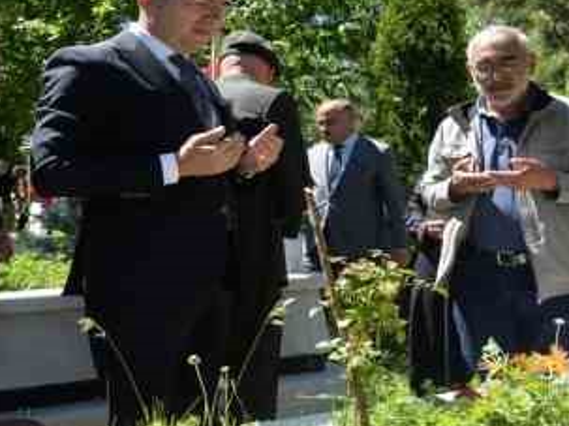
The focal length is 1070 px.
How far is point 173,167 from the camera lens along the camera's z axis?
3.19 m

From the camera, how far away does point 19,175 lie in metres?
5.39

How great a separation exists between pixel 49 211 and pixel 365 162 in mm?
7458

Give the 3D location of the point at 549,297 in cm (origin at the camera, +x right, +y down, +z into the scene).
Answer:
(95, 30, 381)

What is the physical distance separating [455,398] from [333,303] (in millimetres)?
541

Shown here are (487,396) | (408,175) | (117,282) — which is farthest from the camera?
(408,175)

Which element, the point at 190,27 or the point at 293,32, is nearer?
the point at 190,27

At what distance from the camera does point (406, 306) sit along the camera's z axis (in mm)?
6553

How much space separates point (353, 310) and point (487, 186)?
140 centimetres

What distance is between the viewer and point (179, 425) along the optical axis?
8.22ft

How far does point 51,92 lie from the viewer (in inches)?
129

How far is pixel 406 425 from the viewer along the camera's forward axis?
2.69 m

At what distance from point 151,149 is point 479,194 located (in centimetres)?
134

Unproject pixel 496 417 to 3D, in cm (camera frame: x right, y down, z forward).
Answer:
(49, 47, 245)

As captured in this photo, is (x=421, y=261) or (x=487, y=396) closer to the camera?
(x=487, y=396)

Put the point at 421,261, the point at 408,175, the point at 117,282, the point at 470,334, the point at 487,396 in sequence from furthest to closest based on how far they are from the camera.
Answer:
the point at 408,175
the point at 421,261
the point at 470,334
the point at 117,282
the point at 487,396

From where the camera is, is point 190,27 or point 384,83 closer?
point 190,27

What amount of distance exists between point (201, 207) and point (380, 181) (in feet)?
10.7

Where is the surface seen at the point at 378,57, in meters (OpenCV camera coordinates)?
(0.75, -1.25, 8.61)

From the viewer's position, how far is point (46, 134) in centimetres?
324

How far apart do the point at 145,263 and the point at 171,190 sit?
238mm

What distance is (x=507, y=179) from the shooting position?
12.1ft

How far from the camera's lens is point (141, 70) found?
332cm
